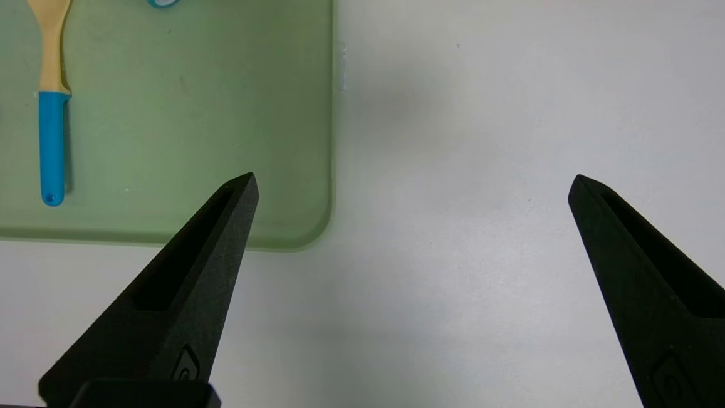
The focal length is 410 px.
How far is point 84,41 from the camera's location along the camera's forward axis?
0.28 meters

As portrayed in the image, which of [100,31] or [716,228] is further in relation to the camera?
[100,31]

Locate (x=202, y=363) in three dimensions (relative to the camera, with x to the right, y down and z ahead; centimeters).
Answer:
(-3.2, 3.2, 8.3)

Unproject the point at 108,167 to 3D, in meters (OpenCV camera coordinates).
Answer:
(-0.183, -0.027, 0.297)

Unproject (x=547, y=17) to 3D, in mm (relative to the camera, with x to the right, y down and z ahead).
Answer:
(118, -119, 255)

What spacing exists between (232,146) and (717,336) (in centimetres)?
27.4

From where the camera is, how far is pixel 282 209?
289 millimetres

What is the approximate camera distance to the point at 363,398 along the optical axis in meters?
0.31

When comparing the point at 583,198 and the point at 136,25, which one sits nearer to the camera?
the point at 583,198

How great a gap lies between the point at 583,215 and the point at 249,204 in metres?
0.09

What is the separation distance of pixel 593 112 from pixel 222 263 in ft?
0.85

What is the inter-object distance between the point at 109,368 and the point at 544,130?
0.27 metres

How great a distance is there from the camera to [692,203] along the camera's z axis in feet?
0.86

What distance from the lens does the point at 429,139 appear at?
0.27m

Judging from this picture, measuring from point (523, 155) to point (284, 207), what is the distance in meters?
0.17

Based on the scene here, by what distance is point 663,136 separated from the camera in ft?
0.84

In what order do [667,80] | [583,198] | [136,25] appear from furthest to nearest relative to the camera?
1. [136,25]
2. [667,80]
3. [583,198]

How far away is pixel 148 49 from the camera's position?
282mm

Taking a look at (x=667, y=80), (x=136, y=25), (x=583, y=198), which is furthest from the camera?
(x=136, y=25)

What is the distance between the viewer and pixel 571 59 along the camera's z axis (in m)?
0.26

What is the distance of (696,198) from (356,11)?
258mm

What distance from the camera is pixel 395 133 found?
27.5 centimetres

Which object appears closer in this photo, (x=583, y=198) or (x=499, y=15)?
(x=583, y=198)
